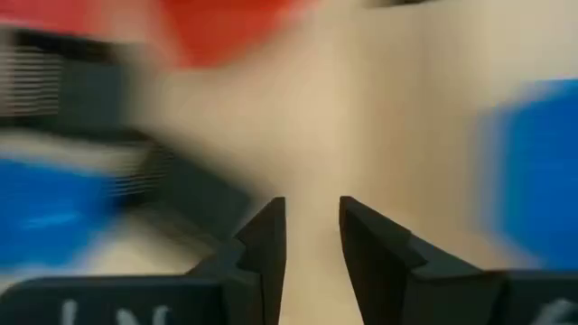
[request] I'd like the distance from the camera to the surface at 299,23. (Unit: centimeters)
[reply] roughly 35.1 cm
[request] Determine the distance from the surface at 330,193 to the surface at 466,151. (Unit: centimeters)
[reply] roughly 17.1 cm
[request] If I'm looking through this camera, how far away is the surface at 381,123 in centimeters?
[reply] roughly 35.3 cm
[request] Estimate how far from the lens the surface at 196,129 is. (Unit: centimeters)
[reply] roughly 36.5 cm
[request] The surface at 381,123 is how far from the surface at 384,132 in centimeters?
[reply] roughly 1.1 cm
[request] The surface at 194,159 and the surface at 299,23: distance in centimeters?
[reply] roughly 20.9 cm
